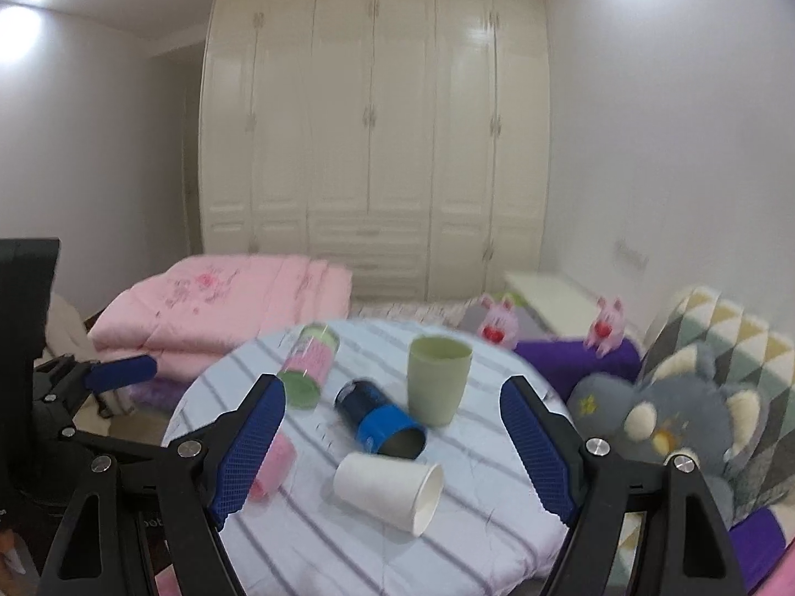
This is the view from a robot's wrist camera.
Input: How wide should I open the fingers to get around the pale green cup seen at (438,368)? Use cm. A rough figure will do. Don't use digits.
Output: Seven centimetres.
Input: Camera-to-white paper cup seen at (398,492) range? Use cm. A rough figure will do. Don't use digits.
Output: Twenty-five centimetres.
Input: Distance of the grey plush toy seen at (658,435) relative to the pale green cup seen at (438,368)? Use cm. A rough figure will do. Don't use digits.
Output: Sixty-two centimetres.
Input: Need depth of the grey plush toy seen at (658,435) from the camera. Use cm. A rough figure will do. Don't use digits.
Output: Fifty-four centimetres.
